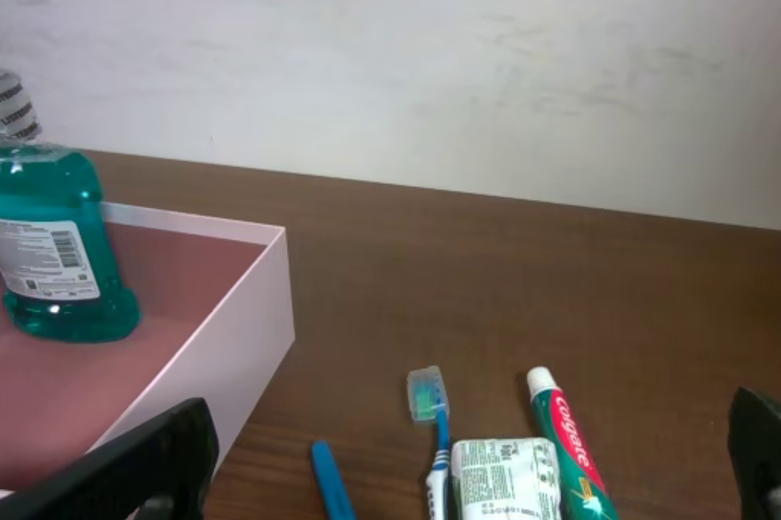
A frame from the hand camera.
Expressed in the hand's own frame, the displacement to the red-and-green toothpaste tube is 6.8cm right, 15.1cm down and 10.7cm forward.
The left/right displacement of the blue mouthwash bottle relative to the tool tip is 23.6cm left.
Counting only the direction the gripper points, the blue mouthwash bottle is ahead of the jaw tips by 19.1cm.
